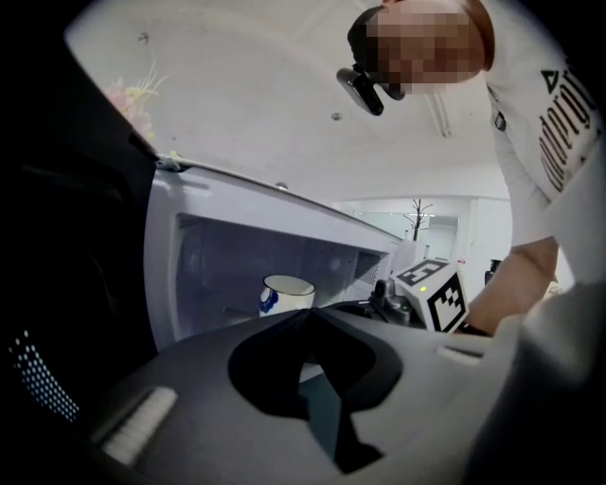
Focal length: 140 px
Of point column 261, row 123 and point column 403, row 193, the more remote from the camera is point column 261, row 123.
Taking depth into account, point column 395, row 221 and point column 261, row 123 are four hundred eighty-six centimetres apart.
Point column 286, row 145 sits three hundred ninety-three centimetres from the camera.
The image puts point column 397, row 206 at a depth of four hundred centimetres.
Checking point column 369, row 150 against point column 420, row 155, the one with less depth is point column 420, row 155.
The estimated depth of point column 395, row 221 from the camera is four hundred seventeen centimetres.
